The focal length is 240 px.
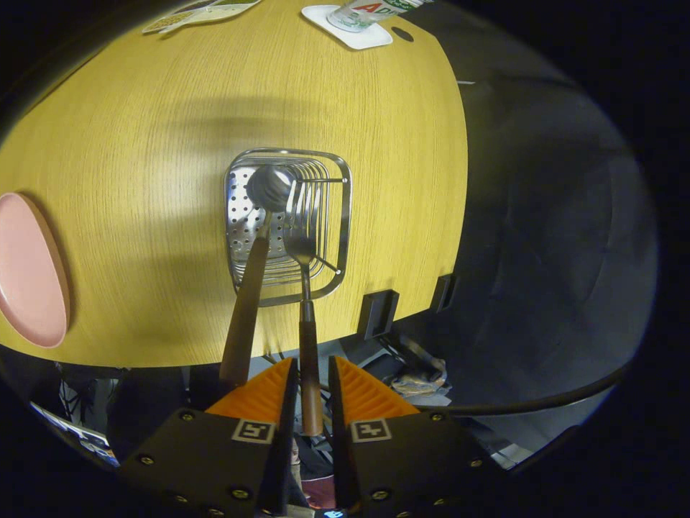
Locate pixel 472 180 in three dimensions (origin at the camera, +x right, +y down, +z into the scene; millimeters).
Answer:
(420, -289, 647)

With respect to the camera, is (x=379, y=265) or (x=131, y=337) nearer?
(x=131, y=337)

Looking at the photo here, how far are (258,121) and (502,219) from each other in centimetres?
70.8

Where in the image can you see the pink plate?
[24,270]

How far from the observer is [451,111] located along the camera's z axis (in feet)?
1.059

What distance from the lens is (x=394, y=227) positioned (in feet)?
1.049

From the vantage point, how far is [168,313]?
0.189 meters

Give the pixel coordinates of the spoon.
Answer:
[254,274]

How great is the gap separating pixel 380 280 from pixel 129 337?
1.126 feet

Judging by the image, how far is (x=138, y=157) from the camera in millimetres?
129

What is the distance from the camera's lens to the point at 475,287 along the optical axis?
29.05 inches

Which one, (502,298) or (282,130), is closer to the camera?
(282,130)

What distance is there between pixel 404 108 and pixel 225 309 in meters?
0.383

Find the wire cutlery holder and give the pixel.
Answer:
(342, 215)

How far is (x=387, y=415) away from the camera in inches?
3.00

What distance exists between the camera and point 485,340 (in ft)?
2.342

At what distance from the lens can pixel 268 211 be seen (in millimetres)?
215

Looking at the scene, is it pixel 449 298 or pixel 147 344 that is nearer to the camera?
pixel 147 344

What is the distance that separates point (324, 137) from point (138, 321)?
0.306m

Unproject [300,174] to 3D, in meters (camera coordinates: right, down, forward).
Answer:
(-0.043, -0.099, 0.224)
